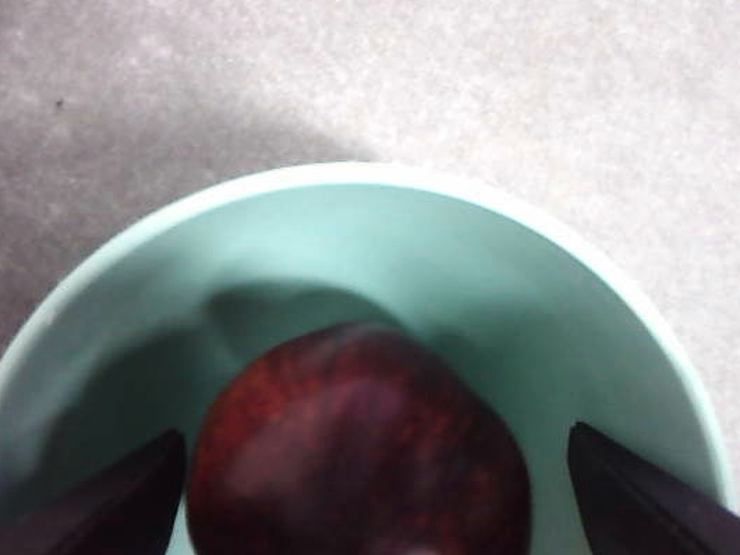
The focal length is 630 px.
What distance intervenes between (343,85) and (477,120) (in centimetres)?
3.5

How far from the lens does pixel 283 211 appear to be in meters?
0.109

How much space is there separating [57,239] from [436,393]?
9.9 cm

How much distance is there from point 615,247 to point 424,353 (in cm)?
7.9

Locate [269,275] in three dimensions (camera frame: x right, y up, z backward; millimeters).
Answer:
(-21, 0, -132)

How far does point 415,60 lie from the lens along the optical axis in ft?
0.535

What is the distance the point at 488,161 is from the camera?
16.4 centimetres

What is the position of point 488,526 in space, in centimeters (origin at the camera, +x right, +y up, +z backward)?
(1.8, -3.9, -9.8)

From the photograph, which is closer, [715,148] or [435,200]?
[435,200]

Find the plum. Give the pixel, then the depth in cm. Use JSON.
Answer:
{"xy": [358, 477], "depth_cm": 9.5}

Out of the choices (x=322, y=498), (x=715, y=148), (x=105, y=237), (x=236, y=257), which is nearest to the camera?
(x=322, y=498)

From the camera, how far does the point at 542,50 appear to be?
0.167 m

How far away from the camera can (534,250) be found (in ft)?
0.352

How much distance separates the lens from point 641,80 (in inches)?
6.71

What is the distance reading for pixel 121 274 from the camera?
98 millimetres

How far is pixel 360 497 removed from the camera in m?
0.094

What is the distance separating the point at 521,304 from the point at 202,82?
0.306ft

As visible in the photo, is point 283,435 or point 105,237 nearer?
point 283,435
